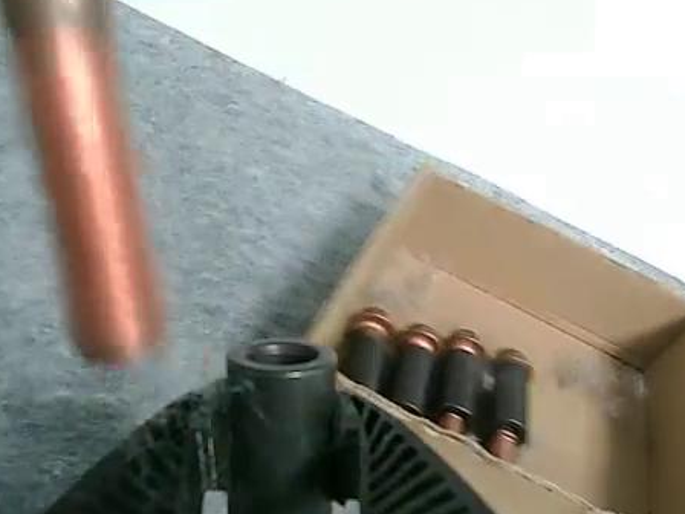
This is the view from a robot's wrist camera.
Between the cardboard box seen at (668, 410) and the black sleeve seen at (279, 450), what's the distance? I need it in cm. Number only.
24.7
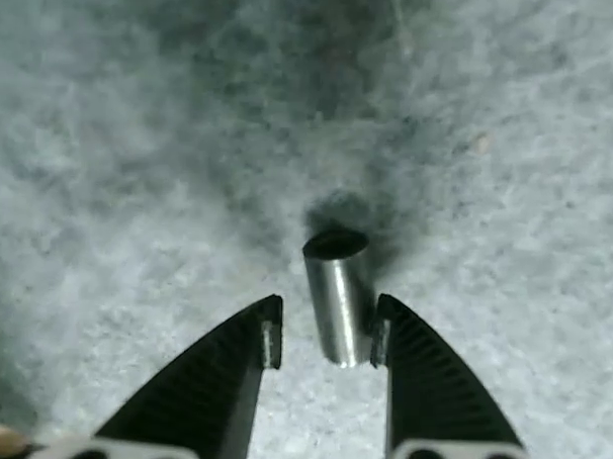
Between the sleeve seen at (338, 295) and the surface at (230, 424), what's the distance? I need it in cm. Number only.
4.0
